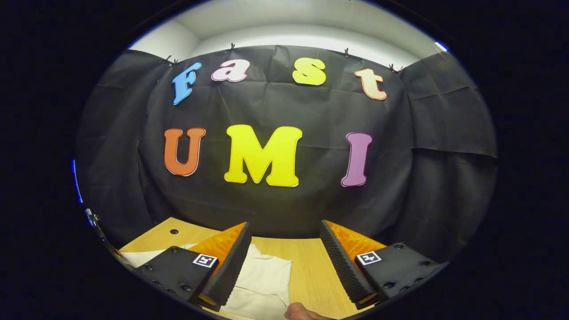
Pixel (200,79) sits 0.615 m from the camera.
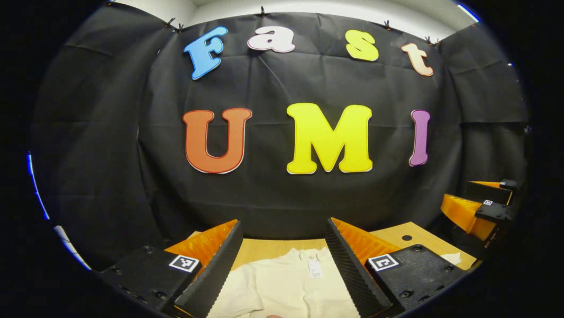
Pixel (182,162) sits 0.620 m from the camera.
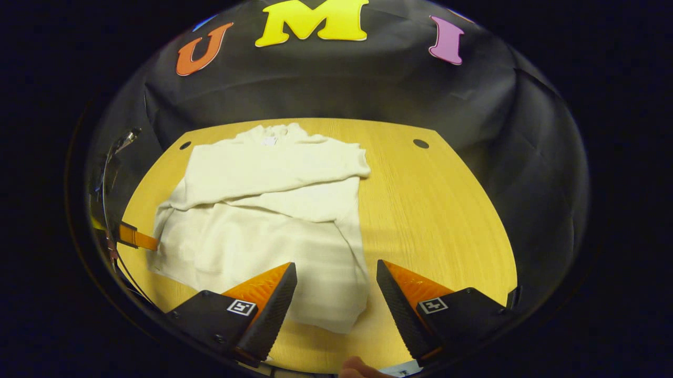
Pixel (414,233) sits 0.252 m from the camera.
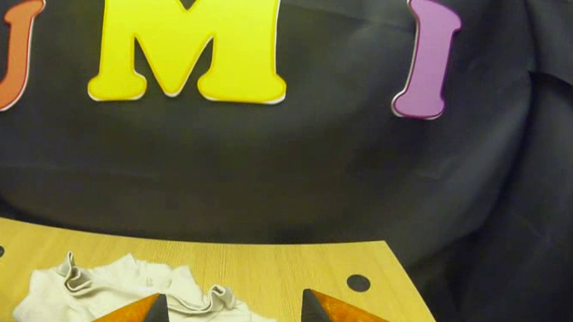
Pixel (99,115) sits 0.307 m from the camera.
